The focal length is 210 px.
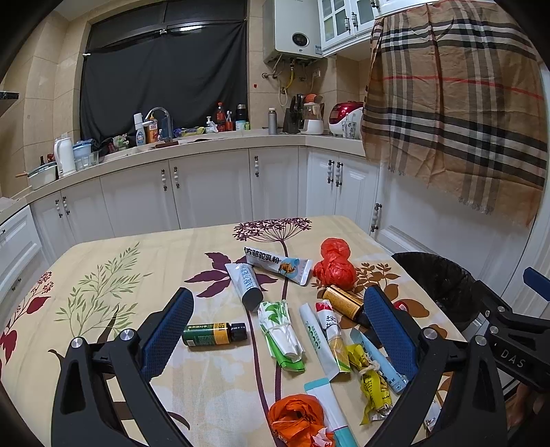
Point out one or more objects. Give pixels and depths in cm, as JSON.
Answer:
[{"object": "worktop", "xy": [113, 275], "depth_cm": 29.2}, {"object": "green-white packet", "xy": [282, 335], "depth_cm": 18.8}, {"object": "red bag", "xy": [335, 268], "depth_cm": 25.7}, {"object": "green bottle", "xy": [213, 334], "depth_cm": 19.2}]

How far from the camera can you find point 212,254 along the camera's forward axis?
0.360m

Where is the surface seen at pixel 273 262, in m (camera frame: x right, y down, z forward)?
(-0.006, 0.044, 0.299)

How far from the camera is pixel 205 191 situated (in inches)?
42.82

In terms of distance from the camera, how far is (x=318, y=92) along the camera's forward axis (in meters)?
1.420

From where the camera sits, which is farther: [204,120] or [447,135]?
[204,120]

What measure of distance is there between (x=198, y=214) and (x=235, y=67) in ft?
4.067

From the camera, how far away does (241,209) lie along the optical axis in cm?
121.5

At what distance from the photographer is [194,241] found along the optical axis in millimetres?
402

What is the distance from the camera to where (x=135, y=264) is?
327 mm

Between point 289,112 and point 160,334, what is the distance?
1600 mm

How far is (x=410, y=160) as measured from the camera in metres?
0.499

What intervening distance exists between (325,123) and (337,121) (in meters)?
0.271

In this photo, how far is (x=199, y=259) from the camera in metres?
0.346

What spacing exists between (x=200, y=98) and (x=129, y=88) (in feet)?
2.105

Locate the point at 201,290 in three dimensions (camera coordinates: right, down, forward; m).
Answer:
(-0.108, 0.083, 0.276)

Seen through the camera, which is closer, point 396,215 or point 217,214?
point 396,215
